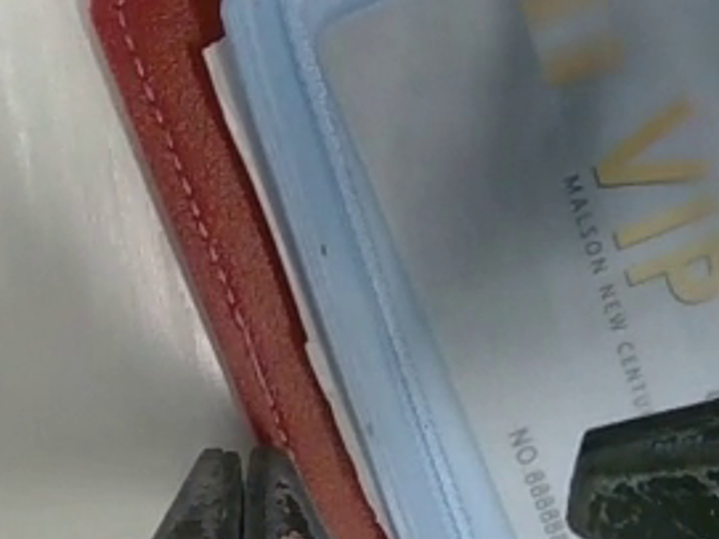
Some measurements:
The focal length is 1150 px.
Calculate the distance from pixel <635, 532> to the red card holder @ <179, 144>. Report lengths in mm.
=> Approximately 67 mm.
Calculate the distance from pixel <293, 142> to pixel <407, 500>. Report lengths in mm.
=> Approximately 49 mm.
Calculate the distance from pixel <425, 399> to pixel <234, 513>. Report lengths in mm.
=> Approximately 36 mm.
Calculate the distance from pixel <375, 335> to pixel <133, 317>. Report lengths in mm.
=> Approximately 30 mm.
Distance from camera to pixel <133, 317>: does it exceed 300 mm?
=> No
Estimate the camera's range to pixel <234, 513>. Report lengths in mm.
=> Roughly 117 mm.
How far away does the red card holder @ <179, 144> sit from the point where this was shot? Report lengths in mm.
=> Close to 136 mm.
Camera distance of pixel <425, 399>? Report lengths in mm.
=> The camera is 145 mm from pixel <425, 399>.
